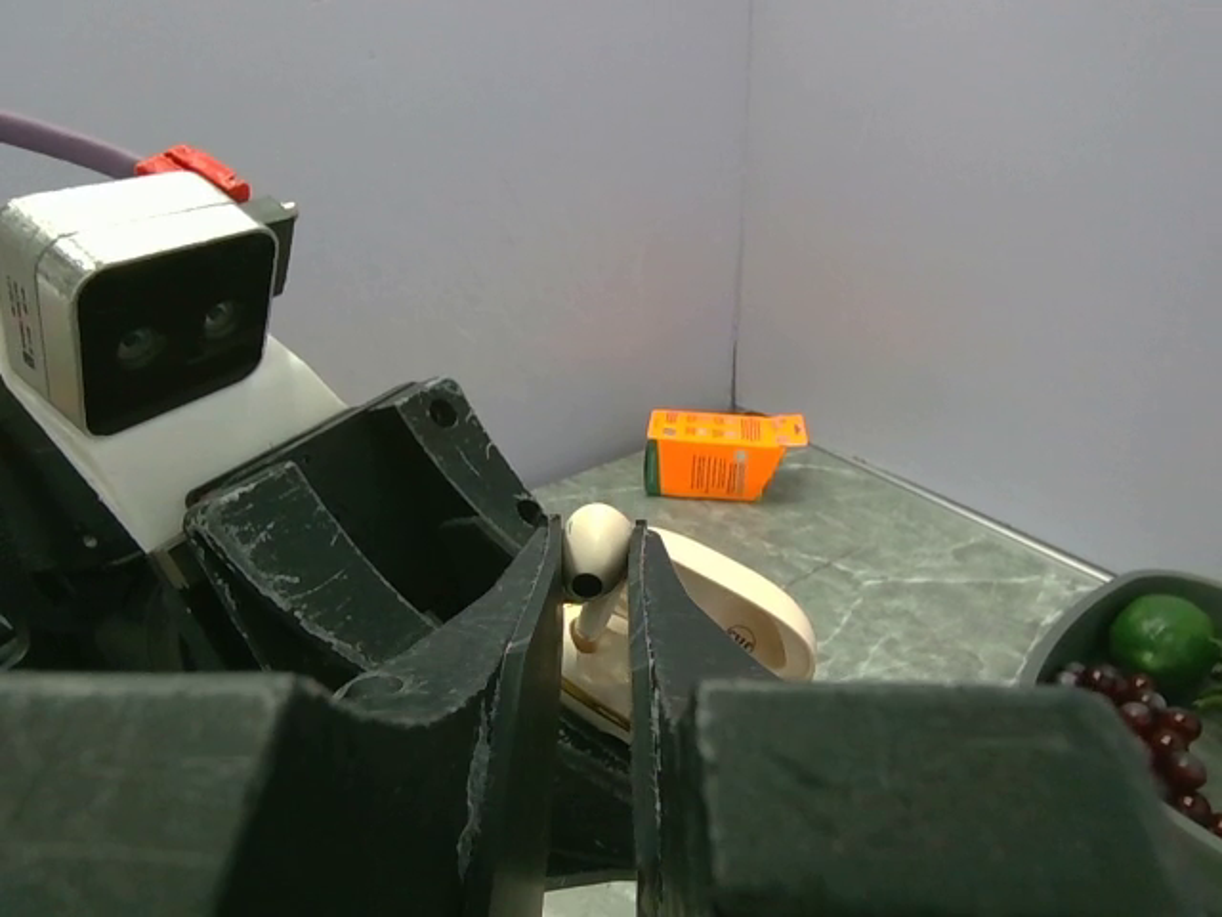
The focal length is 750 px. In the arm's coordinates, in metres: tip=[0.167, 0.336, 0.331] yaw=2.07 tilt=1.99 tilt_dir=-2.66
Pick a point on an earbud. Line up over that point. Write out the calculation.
Earbud: pixel (596, 530)
Where the gripper would land: (598, 547)
Error right in the picture: about 0.001 m
Error up in the picture: about -0.009 m, after correcting for the viewing angle (in raw pixels, the point is above the landing spot)
Picture right, in the arm's axes = (cos(yaw), sin(yaw)) = (cos(2.07), sin(2.07)) = (-0.479, 0.878)
Picture up, in the arm's axes = (-sin(yaw), cos(yaw)) = (-0.878, -0.479)
Move = error right * picture right + error up * picture up = 0.001 * (-0.479, 0.878) + (-0.009) * (-0.878, -0.479) = (0.007, 0.005) m
Target = tip + move = (0.167, 0.336) + (0.007, 0.005) = (0.174, 0.341) m
Distance to move = sqrt(0.007^2 + 0.005^2) = 0.009 m
Already lined up (within 0.02 m)? 0.009 < 0.02, so yes
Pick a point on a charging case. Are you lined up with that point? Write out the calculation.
Charging case: pixel (749, 606)
Where the gripper would land: (598, 547)
Error right in the picture: about 0.029 m
Error up in the picture: about -0.005 m
Picture right, in the arm's axes = (cos(yaw), sin(yaw)) = (cos(2.07), sin(2.07)) = (-0.479, 0.878)
Picture up, in the arm's axes = (-sin(yaw), cos(yaw)) = (-0.878, -0.479)
Move = error right * picture right + error up * picture up = 0.029 * (-0.479, 0.878) + (-0.005) * (-0.878, -0.479) = (-0.010, 0.028) m
Target = tip + move = (0.167, 0.336) + (-0.010, 0.028) = (0.157, 0.364) m
Distance to move = sqrt((-0.010)^2 + 0.028^2) = 0.030 m
Lined up (within 0.02 m)? 0.030 >= 0.02, so no
